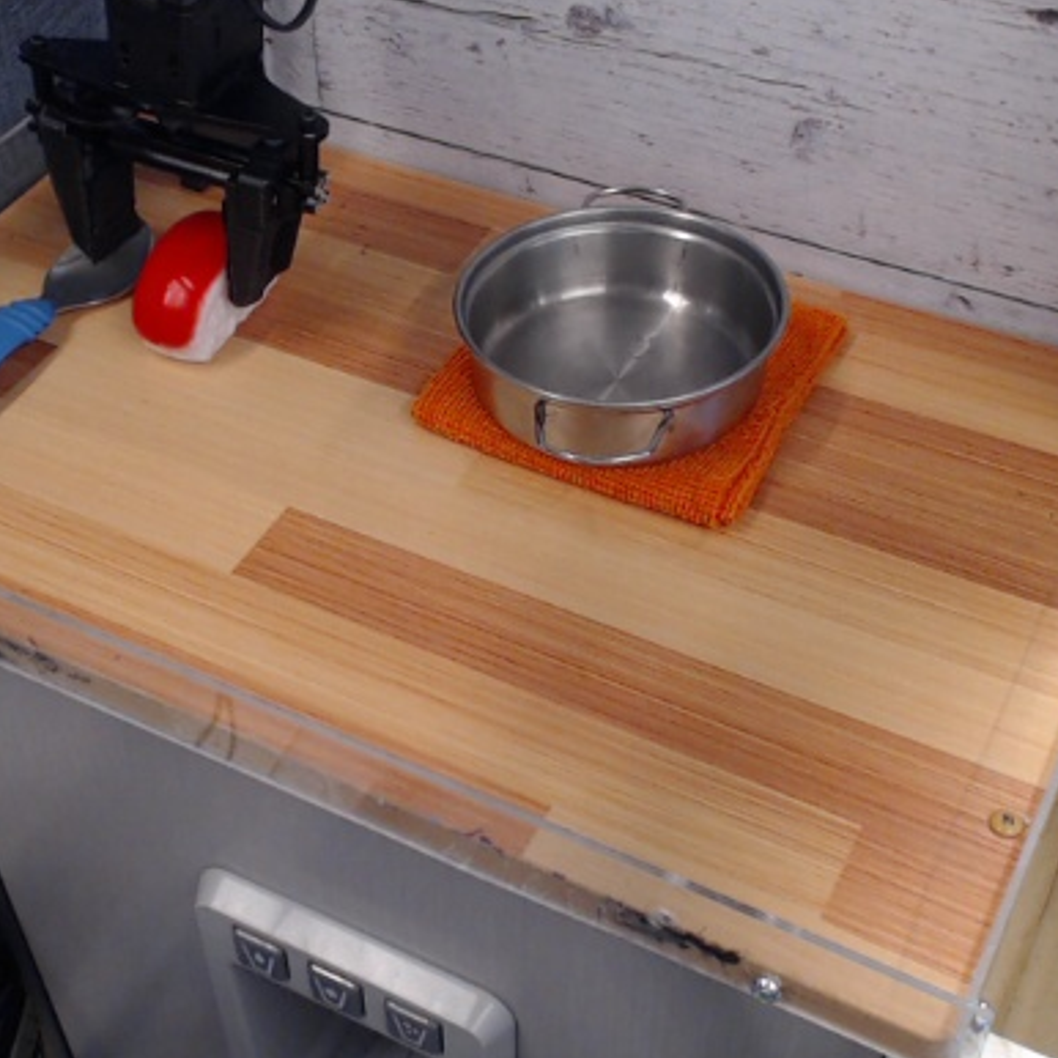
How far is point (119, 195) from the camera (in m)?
0.546
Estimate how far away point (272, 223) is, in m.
0.504
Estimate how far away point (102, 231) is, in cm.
54.3
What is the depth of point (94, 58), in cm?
50.9
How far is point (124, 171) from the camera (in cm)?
54.5
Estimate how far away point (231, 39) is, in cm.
49.7
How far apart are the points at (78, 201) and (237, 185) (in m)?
0.063
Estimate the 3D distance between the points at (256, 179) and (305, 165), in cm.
1.5
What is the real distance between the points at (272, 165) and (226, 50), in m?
0.037
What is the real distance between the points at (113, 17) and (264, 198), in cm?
6.6
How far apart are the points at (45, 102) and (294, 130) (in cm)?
9.0
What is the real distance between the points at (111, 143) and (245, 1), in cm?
6.2
